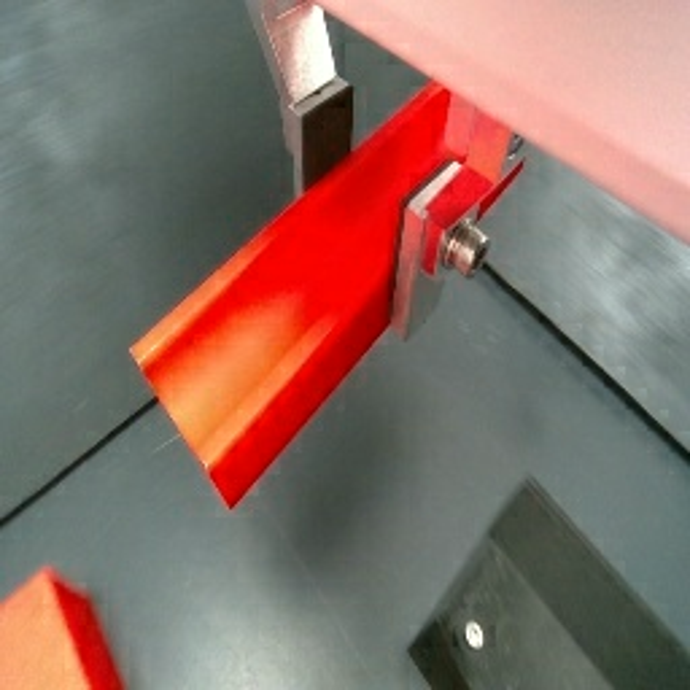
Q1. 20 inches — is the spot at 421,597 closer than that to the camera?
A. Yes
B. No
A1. A

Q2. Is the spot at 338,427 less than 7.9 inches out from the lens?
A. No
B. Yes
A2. A

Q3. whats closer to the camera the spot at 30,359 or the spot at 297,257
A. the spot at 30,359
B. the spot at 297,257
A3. B

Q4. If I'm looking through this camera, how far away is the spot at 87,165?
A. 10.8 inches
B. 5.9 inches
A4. A

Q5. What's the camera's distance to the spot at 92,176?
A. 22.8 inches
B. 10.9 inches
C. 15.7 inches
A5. B

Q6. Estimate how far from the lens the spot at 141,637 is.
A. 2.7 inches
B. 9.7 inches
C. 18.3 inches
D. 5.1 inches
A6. B

